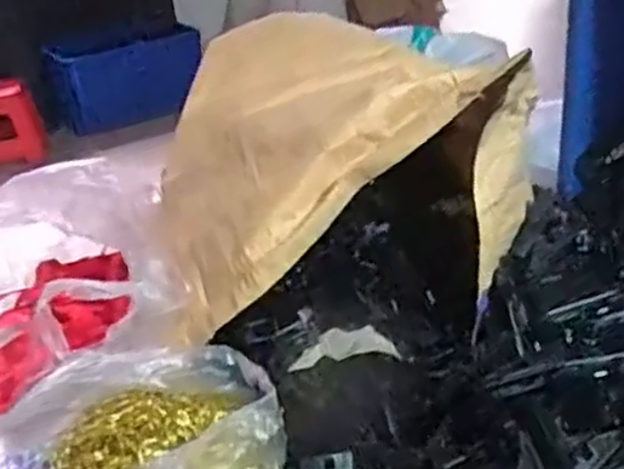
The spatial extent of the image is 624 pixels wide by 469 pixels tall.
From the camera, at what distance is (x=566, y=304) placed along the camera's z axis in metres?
0.67

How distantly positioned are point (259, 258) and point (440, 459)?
225 millimetres

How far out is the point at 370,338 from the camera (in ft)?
2.42

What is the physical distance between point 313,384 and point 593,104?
1.300 ft

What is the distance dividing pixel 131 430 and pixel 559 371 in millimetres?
335

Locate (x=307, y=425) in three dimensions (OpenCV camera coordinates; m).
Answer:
(-0.004, 0.163, 0.688)

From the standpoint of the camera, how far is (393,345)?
0.73 m

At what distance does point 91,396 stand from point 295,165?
25.4 centimetres

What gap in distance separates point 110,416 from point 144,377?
0.145 feet

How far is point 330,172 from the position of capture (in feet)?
2.28

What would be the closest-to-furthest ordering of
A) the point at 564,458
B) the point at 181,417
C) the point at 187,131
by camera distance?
the point at 564,458, the point at 181,417, the point at 187,131

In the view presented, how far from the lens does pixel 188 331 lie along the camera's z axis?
74.7cm

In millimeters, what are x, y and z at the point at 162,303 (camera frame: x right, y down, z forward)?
(-128, 60, 707)

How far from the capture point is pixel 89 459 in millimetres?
653

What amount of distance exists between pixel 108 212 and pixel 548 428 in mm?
474

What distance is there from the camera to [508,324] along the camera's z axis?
676 millimetres

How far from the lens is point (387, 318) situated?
75.4cm

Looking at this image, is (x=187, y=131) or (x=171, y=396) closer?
(x=171, y=396)

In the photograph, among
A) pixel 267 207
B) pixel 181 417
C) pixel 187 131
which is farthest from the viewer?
pixel 187 131

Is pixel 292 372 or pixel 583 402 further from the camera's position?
pixel 292 372

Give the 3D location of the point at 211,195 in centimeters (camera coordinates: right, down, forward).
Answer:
(-9.4, -3.6, 77.2)

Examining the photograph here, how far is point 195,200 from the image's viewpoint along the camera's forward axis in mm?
797
